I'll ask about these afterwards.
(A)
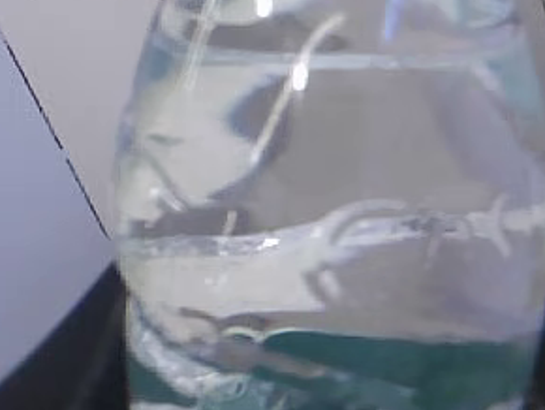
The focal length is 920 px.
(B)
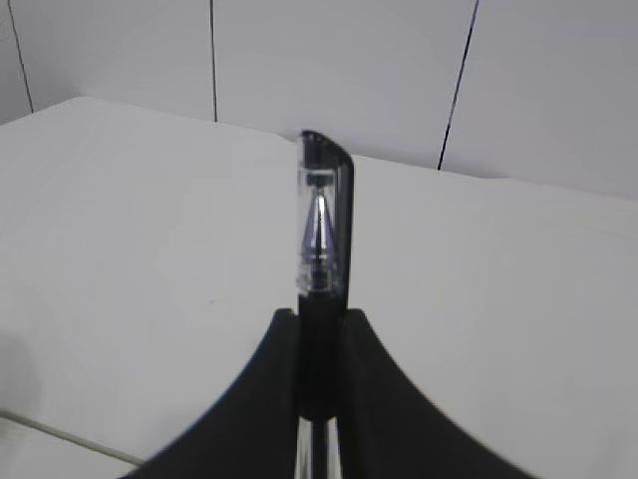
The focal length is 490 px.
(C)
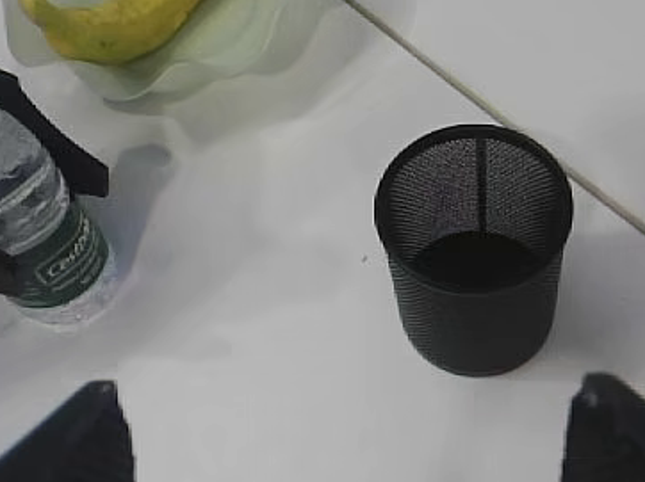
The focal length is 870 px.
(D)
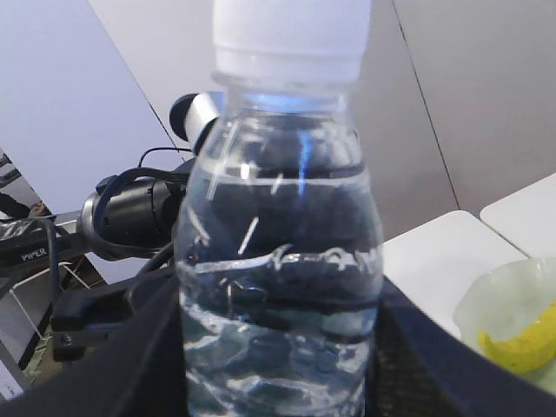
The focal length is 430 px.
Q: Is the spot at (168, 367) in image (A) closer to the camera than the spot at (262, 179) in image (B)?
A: yes
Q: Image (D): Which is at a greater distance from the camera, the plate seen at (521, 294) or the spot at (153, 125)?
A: spot at (153, 125)
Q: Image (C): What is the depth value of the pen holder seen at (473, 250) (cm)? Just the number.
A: 46.4
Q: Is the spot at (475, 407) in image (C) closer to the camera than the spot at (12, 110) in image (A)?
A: yes
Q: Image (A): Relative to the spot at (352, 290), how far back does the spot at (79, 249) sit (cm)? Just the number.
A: 137.9
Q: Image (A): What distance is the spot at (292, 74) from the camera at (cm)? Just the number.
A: 9.0
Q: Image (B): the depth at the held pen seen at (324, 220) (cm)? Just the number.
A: 11.3
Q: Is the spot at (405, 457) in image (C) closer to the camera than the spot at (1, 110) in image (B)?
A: yes
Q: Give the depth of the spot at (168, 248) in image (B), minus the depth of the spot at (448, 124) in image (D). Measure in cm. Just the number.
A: -83.0
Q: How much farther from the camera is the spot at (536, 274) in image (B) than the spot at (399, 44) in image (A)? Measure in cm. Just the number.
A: 46.0
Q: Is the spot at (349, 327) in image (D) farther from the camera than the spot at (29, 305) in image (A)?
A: no
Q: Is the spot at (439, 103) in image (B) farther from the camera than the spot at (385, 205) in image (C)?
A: yes
